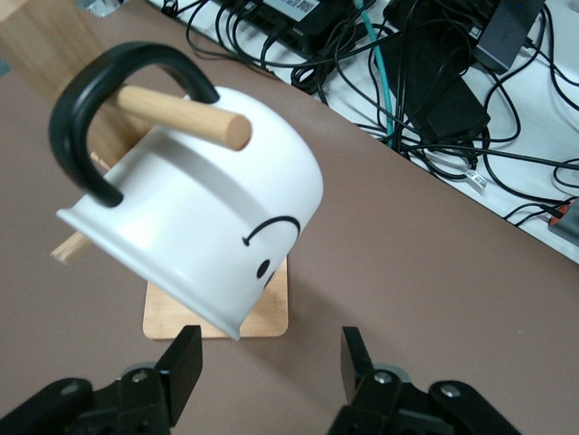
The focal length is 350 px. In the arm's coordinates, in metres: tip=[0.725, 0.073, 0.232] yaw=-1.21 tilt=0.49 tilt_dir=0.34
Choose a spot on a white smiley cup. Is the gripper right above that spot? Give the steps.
White smiley cup: at (204, 217)
Where the gripper would land: (283, 363)
Offset right in the image ~ -0.021 m
Offset up in the image ~ 0.045 m
Image right, in the arm's axes = (cos(yaw), sin(yaw)) = (cos(-1.21), sin(-1.21)) = (0.353, -0.936)
Image up, in the arm's axes = (-sin(yaw), cos(yaw)) = (0.936, 0.353)
Move = offset right * image right + offset up * image up = -0.021 * (0.353, -0.936) + 0.045 * (0.936, 0.353) = (0.035, 0.036) m
New position = tip + move = (0.725, 0.073) + (0.035, 0.036) = (0.760, 0.109) m
Distance to move = sqrt(0.035**2 + 0.036**2) = 0.050 m
Lined up (within 0.02 m)? 0.050 >= 0.02, so no
